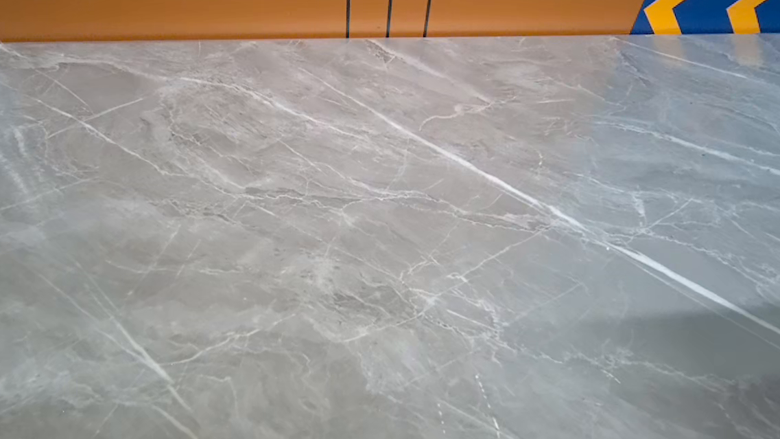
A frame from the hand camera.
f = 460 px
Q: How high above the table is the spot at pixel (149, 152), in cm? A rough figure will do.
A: It's 0 centimetres up.
